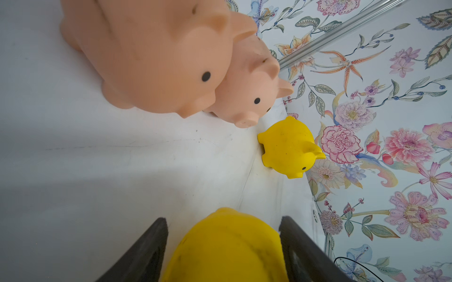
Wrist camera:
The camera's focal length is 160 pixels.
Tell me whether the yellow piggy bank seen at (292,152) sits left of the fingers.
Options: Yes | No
No
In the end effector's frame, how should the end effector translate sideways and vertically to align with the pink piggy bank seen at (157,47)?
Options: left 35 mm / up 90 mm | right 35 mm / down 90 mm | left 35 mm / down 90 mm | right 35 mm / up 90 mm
left 35 mm / up 90 mm
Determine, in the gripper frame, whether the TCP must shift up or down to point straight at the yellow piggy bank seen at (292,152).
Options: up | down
down
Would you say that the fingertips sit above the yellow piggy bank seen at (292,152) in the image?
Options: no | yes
no
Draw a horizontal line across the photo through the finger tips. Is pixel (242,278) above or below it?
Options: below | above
below
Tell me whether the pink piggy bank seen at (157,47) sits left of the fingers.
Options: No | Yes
Yes
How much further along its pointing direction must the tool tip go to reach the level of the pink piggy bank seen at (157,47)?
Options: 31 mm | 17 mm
31 mm
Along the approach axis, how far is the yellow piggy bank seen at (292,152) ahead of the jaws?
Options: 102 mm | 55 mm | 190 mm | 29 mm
190 mm
